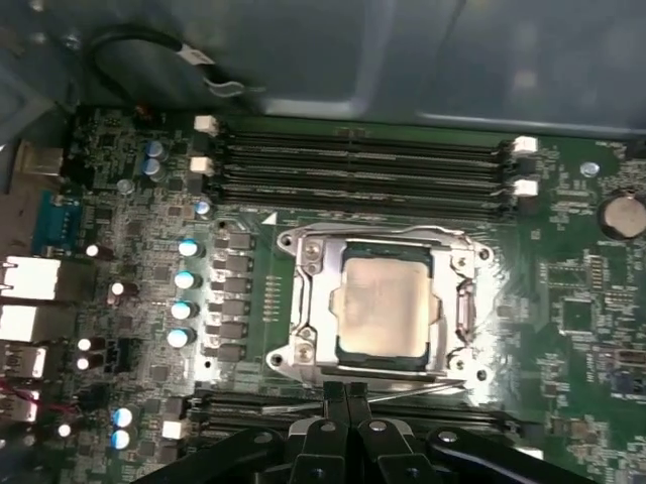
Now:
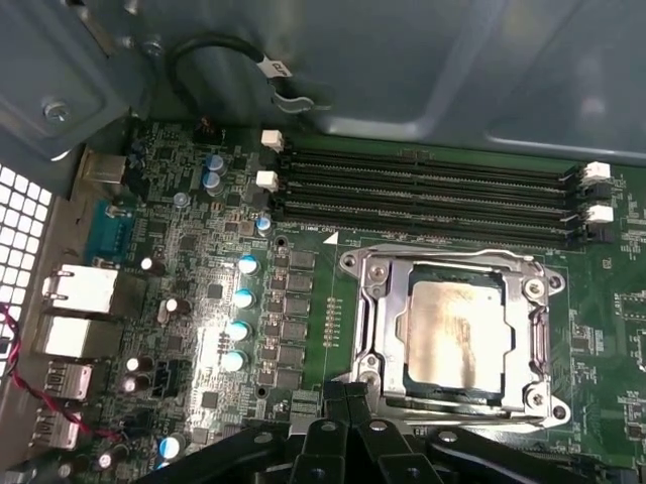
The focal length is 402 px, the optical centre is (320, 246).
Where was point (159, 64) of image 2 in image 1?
[80, 56]
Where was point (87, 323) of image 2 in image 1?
[35, 309]
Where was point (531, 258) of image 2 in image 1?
[461, 232]
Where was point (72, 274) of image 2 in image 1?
[16, 265]
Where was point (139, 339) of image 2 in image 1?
[93, 320]
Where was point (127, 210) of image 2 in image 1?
[74, 198]
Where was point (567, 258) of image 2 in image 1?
[497, 231]
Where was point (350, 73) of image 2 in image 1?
[272, 57]
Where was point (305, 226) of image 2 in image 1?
[244, 208]
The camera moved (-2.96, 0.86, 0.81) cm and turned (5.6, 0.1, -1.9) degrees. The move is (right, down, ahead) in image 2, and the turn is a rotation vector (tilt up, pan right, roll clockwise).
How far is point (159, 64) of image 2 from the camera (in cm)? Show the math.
In image 1: (80, 56)
Lens distortion: small
With the camera's turn undone = (80, 56) rotated by (-5.6, -0.1, 1.9) degrees = (94, 95)
Parallax in x = 94 - 159 = -65 px
Pixels from centre = 94 - 320 = -226 px
Depth = (focal length * move right - pixels from centre * move ahead) / parallax = (402 * (-2.96) - (-226) * 0.81) / (-65) = (-1189.92 - (-183.06)) / (-65) = -1006.86 / (-65) = 15.5 cm
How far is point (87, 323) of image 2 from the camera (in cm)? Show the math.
In image 1: (35, 309)
Lens distortion: small
With the camera's turn undone = (35, 309) rotated by (-5.6, -0.1, 1.9) degrees = (26, 340)
Parallax in x = 26 - 87 = -61 px
Pixels from centre = 26 - 320 = -294 px
Depth = (focal length * move right - pixels from centre * move ahead) / parallax = (402 * (-2.96) - (-294) * 0.81) / (-61) = (-1189.92 - (-238.14)) / (-61) = -951.78 / (-61) = 15.6 cm
